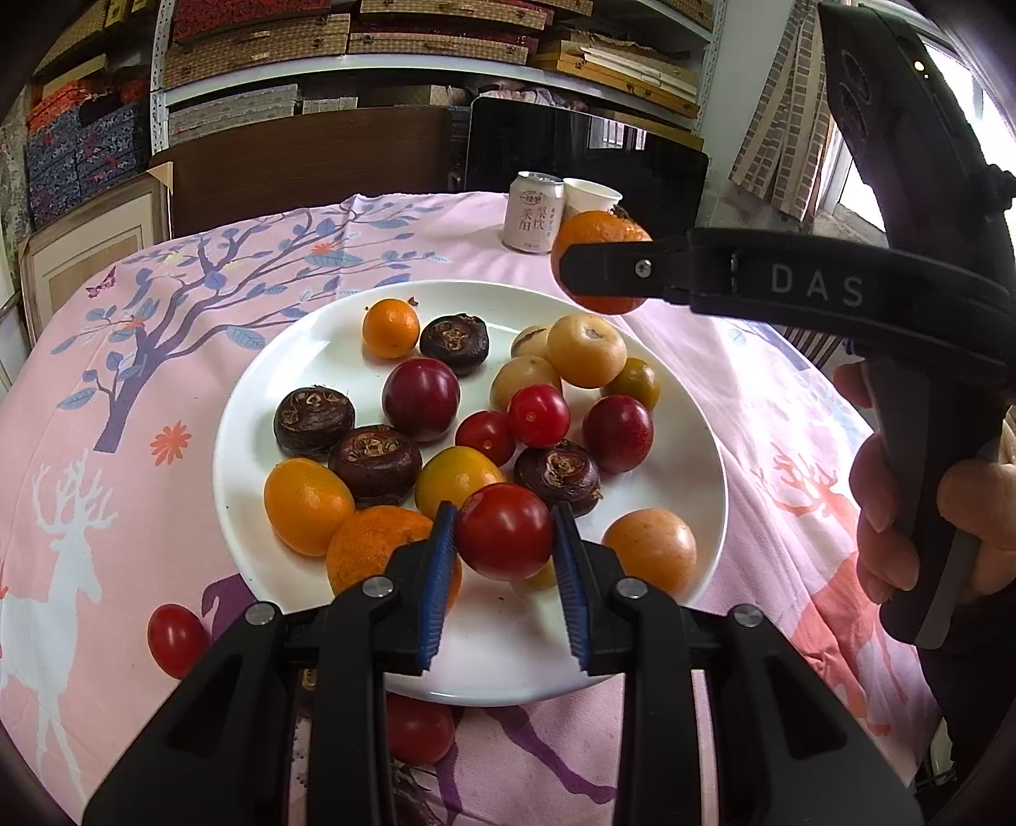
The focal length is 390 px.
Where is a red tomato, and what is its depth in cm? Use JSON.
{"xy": [504, 530], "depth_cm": 10.8}
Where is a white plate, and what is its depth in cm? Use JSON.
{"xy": [305, 356], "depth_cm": 20.7}
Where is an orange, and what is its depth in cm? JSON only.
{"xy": [593, 232], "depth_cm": 13.2}
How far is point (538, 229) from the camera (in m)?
0.40
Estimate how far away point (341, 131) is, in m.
0.79
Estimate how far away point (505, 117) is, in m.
0.86
